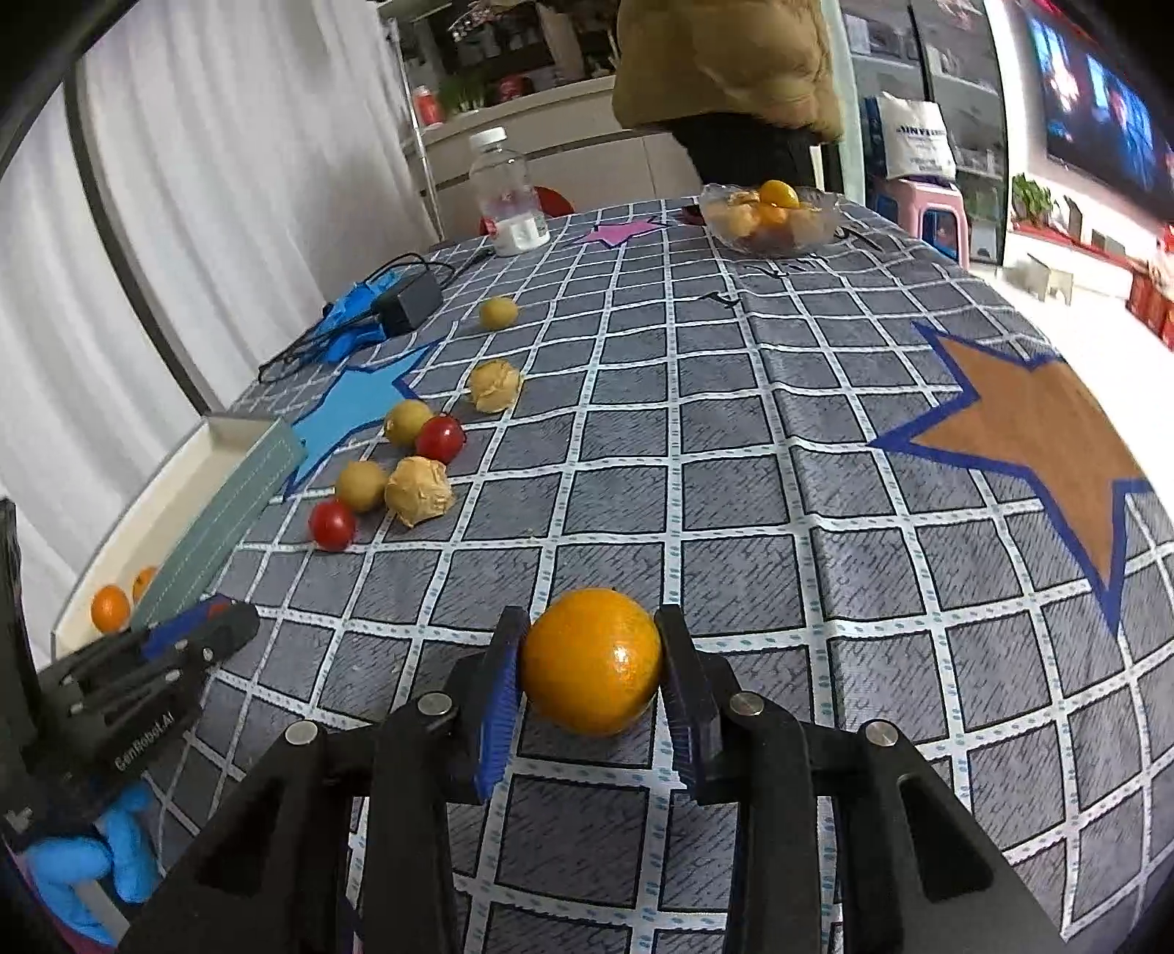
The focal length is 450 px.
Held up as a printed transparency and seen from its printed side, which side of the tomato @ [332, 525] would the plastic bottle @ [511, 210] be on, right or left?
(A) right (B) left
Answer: A
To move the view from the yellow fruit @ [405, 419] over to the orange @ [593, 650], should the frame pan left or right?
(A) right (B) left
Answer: A
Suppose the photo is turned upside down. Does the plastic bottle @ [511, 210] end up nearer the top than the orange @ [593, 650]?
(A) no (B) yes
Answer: A
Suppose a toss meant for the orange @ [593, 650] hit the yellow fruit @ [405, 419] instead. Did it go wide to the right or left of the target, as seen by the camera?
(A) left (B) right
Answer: A
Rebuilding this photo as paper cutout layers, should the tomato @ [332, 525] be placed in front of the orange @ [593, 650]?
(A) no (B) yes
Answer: A
